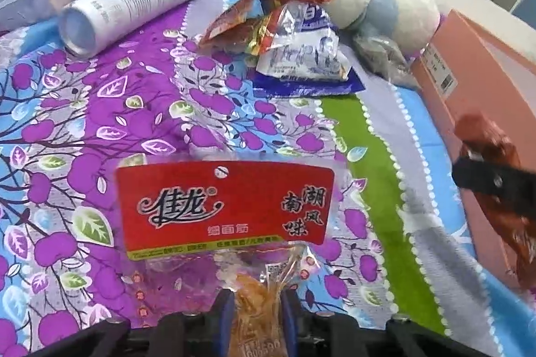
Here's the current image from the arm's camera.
Query: If they were matching objects, which would take up more pixels in this wrist-camera shot, the red foil snack packet at (x=534, y=243) or the white-and-blue plush toy? Format: JSON
Result: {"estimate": "the red foil snack packet"}
Query: If this picture were rotated 90 degrees counterclockwise, which of the red header card at (x=176, y=206) or the white-and-blue plush toy would be further left? Format: JSON
Result: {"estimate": "the white-and-blue plush toy"}
Query: In this photo, which edge of the red header card at (x=176, y=206) faces toward the white-and-blue plush toy: left or right? Format: JSON
Result: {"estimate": "right"}
Query: If a hand at the photo's centre reaches for the white bottle at (x=93, y=22), does it go left or right? Format: JSON
Result: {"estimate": "left"}
Query: If the camera's view of one object were obstructed by the other after lining them up, which would be getting obstructed, the red foil snack packet at (x=534, y=243) or the white-and-blue plush toy? Format: JSON
Result: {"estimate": "the white-and-blue plush toy"}
Query: Which half of the frame is the better place to drop a tool that must not touch the red foil snack packet at (x=534, y=243), right or left? Format: JSON
Result: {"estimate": "left"}
